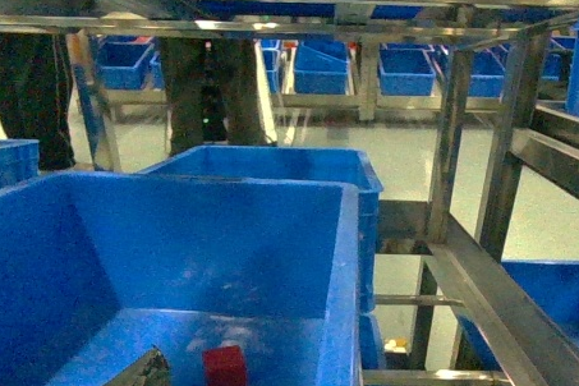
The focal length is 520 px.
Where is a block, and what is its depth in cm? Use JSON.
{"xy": [226, 372], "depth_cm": 47.0}
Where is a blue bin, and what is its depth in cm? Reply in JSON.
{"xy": [84, 234], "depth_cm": 60.2}
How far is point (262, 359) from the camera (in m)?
0.543
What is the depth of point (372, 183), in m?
0.702
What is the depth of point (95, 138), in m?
0.977
